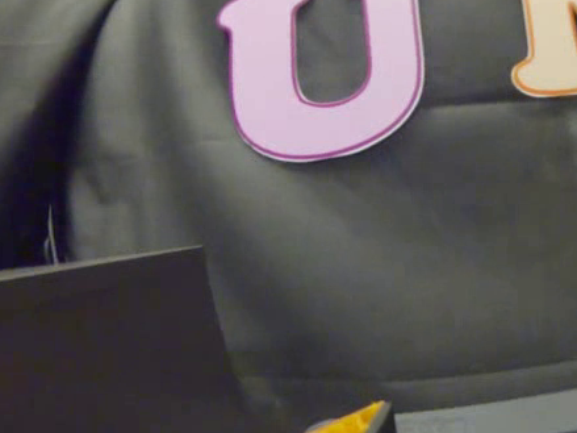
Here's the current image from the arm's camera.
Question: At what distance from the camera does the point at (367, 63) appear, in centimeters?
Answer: roughly 39.4 centimeters

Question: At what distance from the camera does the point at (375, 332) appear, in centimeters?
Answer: roughly 40.8 centimeters

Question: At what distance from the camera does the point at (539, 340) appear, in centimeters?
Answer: roughly 34.4 centimeters

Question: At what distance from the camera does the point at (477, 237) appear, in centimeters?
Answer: roughly 36.3 centimeters

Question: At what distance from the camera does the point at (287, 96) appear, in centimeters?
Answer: roughly 42.1 centimeters

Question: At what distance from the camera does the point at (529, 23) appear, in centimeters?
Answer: roughly 33.3 centimeters

